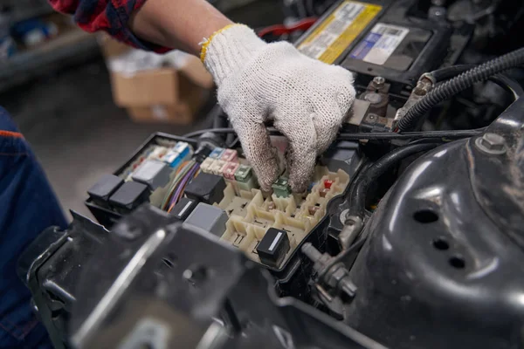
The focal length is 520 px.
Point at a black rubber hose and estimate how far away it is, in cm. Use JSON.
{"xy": [379, 172], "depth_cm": 50.5}
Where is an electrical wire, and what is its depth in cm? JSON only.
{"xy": [374, 135], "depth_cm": 52.6}
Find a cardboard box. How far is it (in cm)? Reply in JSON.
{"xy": [156, 83], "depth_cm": 153.5}
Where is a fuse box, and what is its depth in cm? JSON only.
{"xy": [219, 196], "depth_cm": 55.2}
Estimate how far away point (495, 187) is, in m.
0.398
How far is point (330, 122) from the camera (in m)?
0.537
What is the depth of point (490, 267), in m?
0.372
